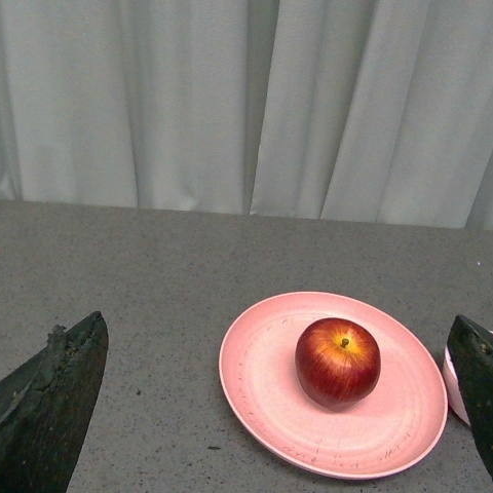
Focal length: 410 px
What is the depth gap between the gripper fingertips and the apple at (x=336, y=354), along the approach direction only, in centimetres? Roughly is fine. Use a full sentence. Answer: The fingertips would draw even with the apple at (x=336, y=354) after a forward move of 19 centimetres.
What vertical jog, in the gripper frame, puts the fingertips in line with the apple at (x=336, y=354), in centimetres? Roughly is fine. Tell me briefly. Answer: Move the gripper 20 centimetres down.
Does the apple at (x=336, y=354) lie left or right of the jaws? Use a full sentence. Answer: Relative to the gripper, the apple at (x=336, y=354) is on the right.
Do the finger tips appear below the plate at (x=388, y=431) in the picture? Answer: No.
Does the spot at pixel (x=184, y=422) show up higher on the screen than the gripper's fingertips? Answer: No.
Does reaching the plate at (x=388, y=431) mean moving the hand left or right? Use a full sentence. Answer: To center on the plate at (x=388, y=431), the arm must translate right.
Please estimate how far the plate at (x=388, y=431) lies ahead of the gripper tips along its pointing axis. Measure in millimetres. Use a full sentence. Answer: Counting only the direction the gripper points, the plate at (x=388, y=431) is ahead of the jaw tips by 169 millimetres.
